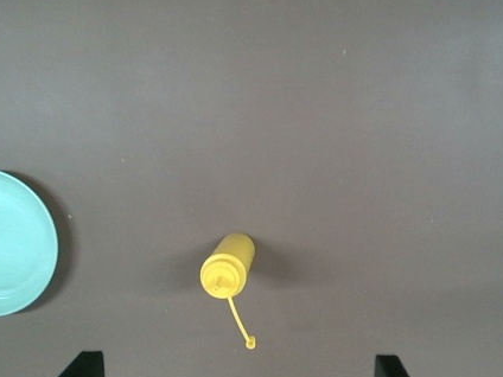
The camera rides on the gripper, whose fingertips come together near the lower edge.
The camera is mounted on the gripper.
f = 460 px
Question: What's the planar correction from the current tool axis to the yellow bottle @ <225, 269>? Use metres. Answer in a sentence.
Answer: It's 0.04 meters to the left and 0.05 meters down.

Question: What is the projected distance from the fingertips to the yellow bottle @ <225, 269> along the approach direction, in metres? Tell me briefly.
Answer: 0.29 meters ahead.

